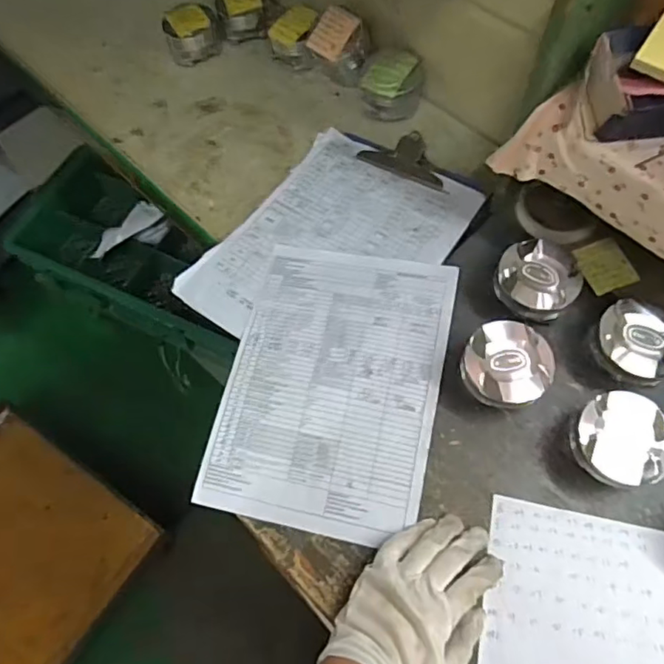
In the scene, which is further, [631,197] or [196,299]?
[196,299]

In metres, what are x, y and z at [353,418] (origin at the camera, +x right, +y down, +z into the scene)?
(0.021, 0.085, 0.548)

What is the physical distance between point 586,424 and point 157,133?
0.64 meters

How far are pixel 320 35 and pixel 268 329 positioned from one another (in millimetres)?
401

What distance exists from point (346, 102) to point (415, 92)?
0.304ft

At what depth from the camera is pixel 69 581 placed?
1.12 metres

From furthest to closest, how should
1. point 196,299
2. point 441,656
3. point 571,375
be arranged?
point 196,299 > point 571,375 > point 441,656

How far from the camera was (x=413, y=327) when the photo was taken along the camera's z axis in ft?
1.91

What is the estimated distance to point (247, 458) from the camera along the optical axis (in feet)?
1.78

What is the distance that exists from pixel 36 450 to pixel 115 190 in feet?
1.96

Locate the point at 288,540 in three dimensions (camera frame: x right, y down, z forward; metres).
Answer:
(-0.040, 0.191, 0.512)

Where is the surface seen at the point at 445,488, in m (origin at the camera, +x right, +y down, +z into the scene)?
(0.107, 0.147, 0.527)

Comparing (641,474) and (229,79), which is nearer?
(641,474)

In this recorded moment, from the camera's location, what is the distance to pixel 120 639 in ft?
3.77

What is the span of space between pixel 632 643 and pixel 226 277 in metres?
0.52

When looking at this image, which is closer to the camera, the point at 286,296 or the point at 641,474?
the point at 641,474

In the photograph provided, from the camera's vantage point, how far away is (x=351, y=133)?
724mm

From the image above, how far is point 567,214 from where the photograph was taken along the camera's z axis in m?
0.61

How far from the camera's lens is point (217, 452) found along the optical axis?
1.787 feet

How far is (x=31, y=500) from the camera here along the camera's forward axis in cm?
114.1

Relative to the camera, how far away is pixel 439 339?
1.882 ft

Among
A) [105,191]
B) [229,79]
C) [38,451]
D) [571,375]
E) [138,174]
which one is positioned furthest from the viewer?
[38,451]

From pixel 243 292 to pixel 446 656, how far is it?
15.68 inches
